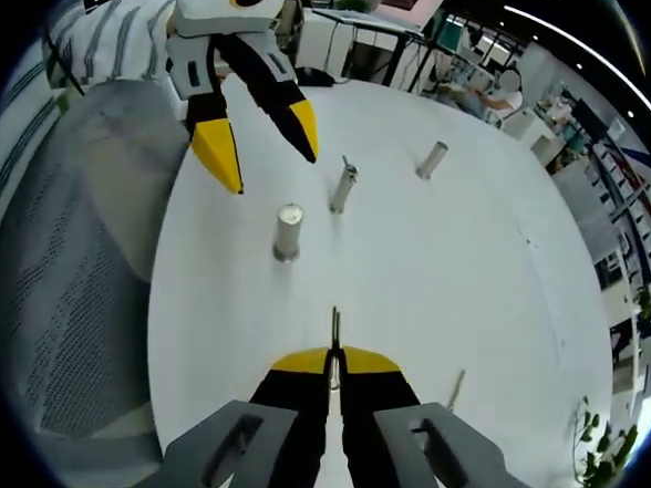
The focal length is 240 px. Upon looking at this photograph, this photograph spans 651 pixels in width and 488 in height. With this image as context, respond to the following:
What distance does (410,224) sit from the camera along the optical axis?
10.95 inches

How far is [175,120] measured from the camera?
10.08 inches

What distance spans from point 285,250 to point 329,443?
17.9cm

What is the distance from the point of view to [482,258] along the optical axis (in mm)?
278

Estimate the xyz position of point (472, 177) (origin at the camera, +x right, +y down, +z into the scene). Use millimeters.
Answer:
(281, -128, 375)

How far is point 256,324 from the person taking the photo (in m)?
0.189

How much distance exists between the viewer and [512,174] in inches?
17.72

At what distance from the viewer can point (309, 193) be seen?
27.0cm

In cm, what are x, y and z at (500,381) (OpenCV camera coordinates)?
(21.7, 17.1, 19.2)

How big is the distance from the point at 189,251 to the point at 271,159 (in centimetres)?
15.6

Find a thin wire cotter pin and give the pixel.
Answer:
[336,332]

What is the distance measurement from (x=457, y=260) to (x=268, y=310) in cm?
23.3

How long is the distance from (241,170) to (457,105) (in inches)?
89.35

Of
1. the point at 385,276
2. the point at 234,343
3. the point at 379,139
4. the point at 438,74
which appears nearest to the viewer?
the point at 234,343

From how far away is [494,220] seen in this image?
1.074ft

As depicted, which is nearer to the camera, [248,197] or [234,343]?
[234,343]

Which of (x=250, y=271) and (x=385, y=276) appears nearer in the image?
(x=250, y=271)

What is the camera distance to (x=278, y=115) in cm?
15.5
